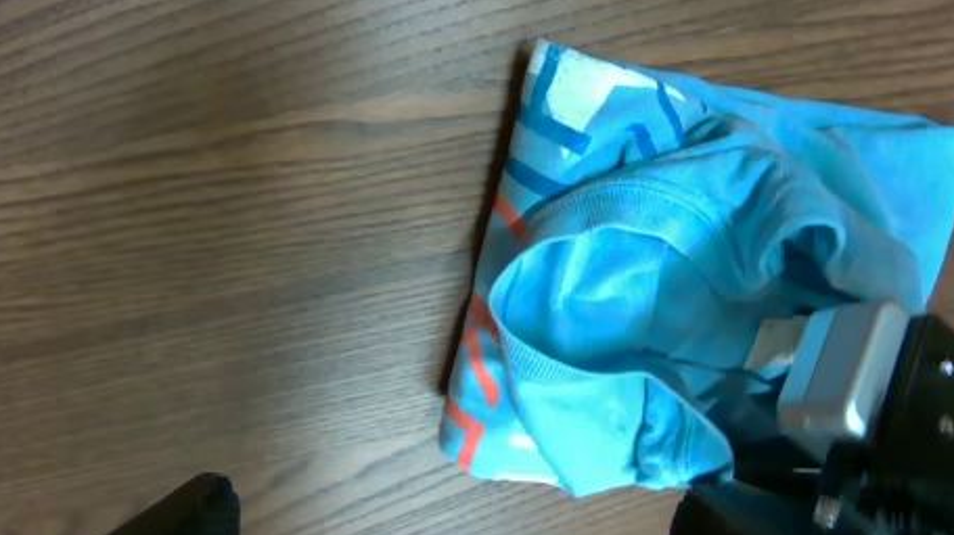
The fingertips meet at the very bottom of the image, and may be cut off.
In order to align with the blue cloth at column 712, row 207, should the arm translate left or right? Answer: Right
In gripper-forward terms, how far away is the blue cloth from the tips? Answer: About 17.3 centimetres
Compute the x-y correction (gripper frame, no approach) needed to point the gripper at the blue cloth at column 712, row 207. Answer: 9.6 centimetres to the right and 2.0 centimetres down
